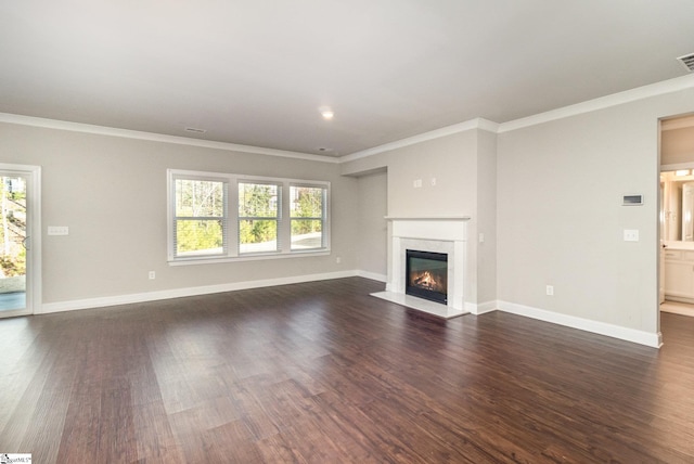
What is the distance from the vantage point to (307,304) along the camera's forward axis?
5.18 m

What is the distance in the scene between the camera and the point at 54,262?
4.73m

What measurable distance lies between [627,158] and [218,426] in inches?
189

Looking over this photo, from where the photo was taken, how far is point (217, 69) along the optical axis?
3115 mm

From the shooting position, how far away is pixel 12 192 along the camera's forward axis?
178 inches

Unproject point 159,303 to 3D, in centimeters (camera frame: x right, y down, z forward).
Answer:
(-304, 115, 525)

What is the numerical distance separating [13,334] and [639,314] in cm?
718

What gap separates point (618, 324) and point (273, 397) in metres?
3.92

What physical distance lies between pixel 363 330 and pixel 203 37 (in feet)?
11.1

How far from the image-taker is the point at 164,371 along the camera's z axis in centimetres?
289

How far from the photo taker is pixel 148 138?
5.36 meters

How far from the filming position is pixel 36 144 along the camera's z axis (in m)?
4.61

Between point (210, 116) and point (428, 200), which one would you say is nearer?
point (210, 116)

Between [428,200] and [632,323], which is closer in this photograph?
[632,323]

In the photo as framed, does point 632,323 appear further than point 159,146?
No

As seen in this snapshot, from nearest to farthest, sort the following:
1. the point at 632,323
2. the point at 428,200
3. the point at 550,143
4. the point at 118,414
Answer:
1. the point at 118,414
2. the point at 632,323
3. the point at 550,143
4. the point at 428,200

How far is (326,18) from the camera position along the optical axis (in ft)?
7.66

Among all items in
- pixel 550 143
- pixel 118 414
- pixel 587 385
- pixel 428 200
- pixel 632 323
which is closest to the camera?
pixel 118 414

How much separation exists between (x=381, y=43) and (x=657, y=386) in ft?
11.7

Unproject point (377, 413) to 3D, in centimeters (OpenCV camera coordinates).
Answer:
(22, 126, 225)

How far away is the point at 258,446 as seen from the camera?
192 cm

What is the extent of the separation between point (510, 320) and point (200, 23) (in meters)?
4.72

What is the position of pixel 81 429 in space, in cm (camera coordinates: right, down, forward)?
(-170, 127, 207)
